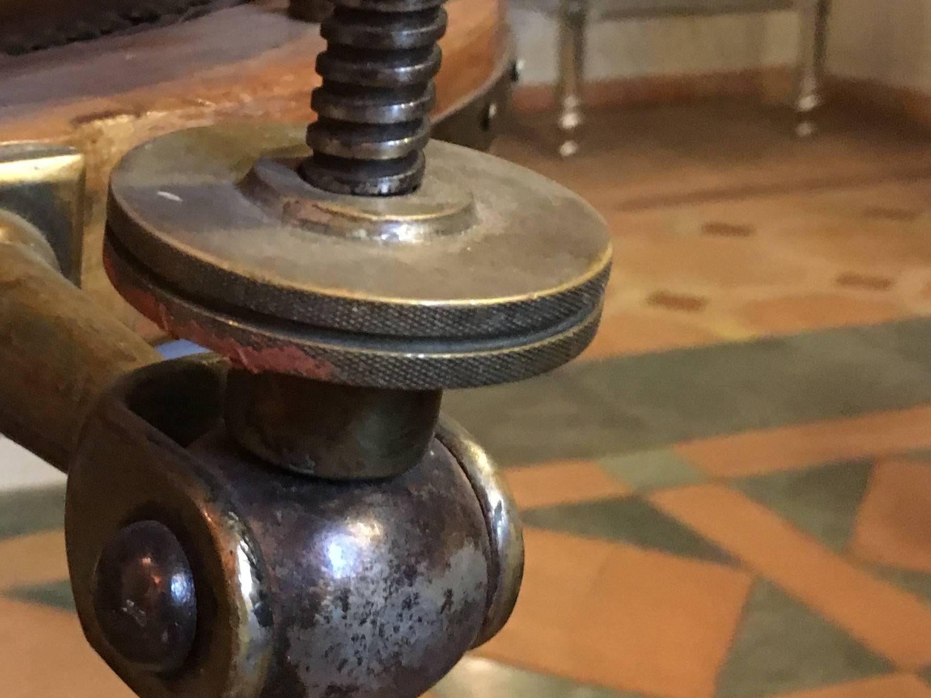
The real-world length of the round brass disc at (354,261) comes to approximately 9 cm.
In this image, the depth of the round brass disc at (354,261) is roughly 46 cm.
